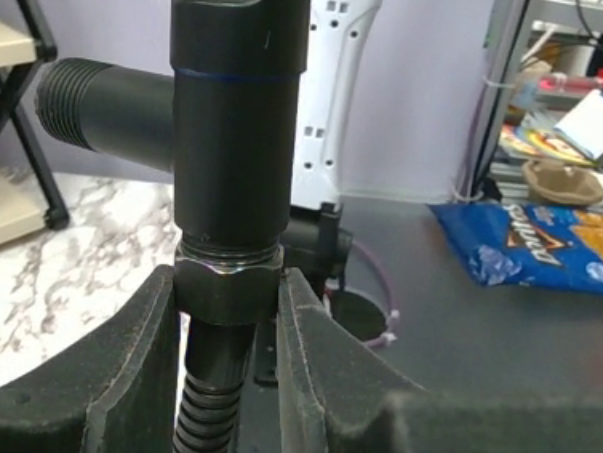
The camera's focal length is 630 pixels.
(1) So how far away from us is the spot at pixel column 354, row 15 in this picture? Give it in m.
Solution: Estimated at 0.500 m.
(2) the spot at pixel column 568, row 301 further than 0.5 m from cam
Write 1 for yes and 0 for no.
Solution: 1
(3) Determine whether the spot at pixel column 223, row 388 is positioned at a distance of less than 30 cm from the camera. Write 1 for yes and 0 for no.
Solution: 1
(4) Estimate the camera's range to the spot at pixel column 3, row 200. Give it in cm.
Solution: Its depth is about 71.0 cm.
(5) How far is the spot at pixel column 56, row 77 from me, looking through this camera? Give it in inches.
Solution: Close to 5.3 in.
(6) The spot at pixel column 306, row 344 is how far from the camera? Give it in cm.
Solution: The depth is 9.9 cm.
